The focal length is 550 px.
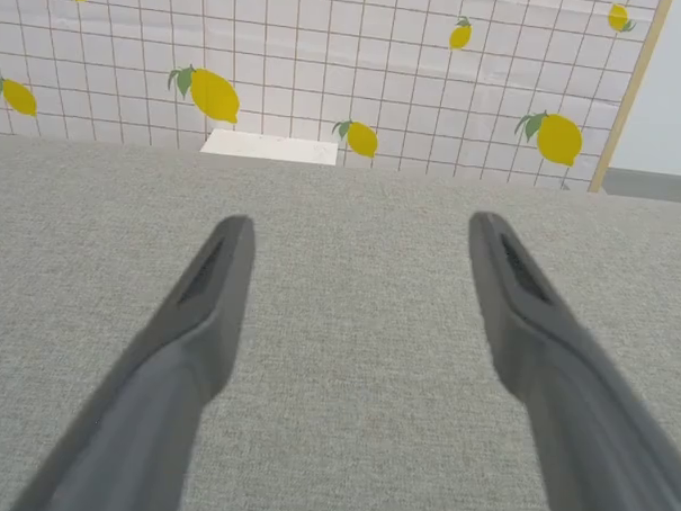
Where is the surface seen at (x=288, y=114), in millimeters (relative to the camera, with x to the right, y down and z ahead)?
(-89, -243, 914)

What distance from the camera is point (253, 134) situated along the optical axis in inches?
36.95

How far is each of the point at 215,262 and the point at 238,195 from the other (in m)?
0.289

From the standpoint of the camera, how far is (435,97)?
0.883m

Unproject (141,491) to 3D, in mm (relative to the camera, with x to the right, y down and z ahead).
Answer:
(-23, 27, 65)

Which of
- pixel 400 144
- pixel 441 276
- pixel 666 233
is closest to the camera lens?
pixel 441 276

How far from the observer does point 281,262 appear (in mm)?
314

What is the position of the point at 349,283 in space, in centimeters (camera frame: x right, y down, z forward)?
(0.5, 1.4, 30.4)

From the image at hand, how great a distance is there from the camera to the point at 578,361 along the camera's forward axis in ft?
0.247

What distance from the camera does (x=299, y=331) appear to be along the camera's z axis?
0.272 m

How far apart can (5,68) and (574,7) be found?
92.7 cm

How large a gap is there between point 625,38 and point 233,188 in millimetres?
734

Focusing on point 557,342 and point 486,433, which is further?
point 486,433

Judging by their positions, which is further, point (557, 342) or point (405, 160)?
point (405, 160)

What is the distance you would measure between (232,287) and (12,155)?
390 mm

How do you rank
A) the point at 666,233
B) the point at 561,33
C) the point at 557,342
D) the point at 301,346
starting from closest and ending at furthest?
the point at 557,342 < the point at 301,346 < the point at 666,233 < the point at 561,33

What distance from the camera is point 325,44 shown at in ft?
2.749

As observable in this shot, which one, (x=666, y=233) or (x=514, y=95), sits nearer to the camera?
(x=666, y=233)

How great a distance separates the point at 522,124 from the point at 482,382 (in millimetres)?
746

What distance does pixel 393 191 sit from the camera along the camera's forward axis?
0.406m

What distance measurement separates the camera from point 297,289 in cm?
29.6

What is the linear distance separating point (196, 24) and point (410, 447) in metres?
0.784

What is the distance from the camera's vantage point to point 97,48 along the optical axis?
33.63 inches
